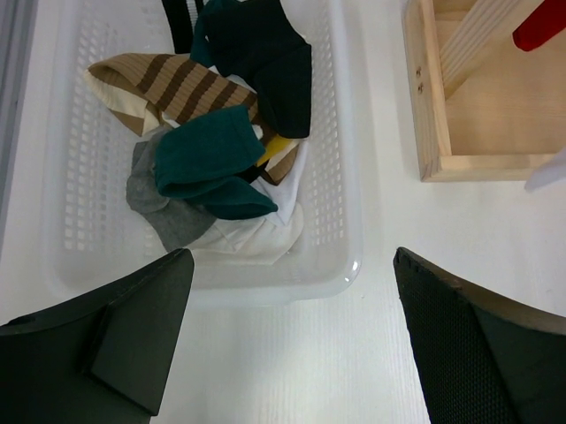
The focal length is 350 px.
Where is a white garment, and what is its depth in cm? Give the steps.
Pixel: (248, 242)
Endpoints: (243, 220), (252, 264)
Size in the image = √((252 - 243)² + (264 - 220)²) = 45 px
True size ≈ 4.9 cm
Depth = focal length × true size / size in the image = 350 × 4.9 / 45 = 38.1 cm
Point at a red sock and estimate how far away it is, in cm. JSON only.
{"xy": [546, 21], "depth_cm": 29.6}
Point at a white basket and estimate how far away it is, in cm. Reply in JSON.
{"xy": [97, 240], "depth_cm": 32.7}
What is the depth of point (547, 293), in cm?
39.1
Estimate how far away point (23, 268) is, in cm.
37.4
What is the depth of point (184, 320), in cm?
37.1
